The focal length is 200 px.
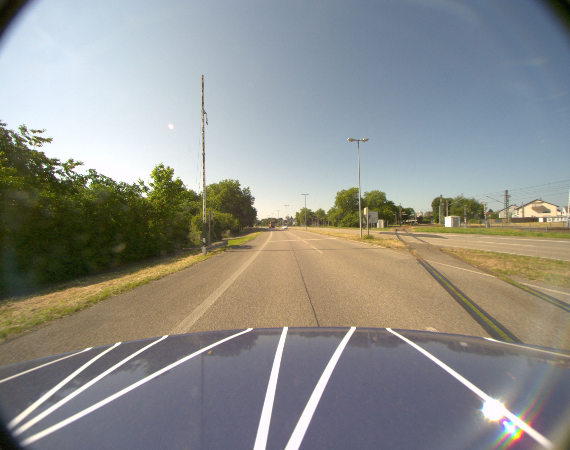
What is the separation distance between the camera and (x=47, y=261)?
7656mm

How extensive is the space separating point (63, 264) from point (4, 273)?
1.64 m

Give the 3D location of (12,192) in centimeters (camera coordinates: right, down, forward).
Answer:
(-990, -126, 725)

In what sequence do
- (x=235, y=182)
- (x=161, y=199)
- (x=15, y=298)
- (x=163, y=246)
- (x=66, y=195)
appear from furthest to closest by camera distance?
(x=235, y=182)
(x=161, y=199)
(x=163, y=246)
(x=66, y=195)
(x=15, y=298)

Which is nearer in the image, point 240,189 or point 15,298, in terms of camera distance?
point 15,298

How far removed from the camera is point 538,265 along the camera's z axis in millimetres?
7073

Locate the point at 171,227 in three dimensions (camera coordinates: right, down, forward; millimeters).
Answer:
(-10546, 76, 18404)

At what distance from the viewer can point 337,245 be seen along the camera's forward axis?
15.9 metres

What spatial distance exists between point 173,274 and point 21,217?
6231 millimetres

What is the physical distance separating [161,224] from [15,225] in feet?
29.8

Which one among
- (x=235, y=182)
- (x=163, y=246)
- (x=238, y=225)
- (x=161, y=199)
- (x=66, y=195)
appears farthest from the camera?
(x=235, y=182)

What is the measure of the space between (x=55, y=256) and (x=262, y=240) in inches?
652

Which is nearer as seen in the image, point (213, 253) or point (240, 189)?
point (213, 253)

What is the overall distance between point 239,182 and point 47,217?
5714cm

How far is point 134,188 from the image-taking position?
46.2ft

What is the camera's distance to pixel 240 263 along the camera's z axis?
9358 mm

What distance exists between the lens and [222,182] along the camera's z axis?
61.0m

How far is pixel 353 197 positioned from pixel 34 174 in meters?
79.6

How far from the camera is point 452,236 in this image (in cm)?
2214

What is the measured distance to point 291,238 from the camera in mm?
25413

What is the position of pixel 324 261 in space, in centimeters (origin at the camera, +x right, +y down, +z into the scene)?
(173, 155, 904)

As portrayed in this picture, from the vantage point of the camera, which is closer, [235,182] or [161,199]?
[161,199]

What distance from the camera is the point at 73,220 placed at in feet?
30.0
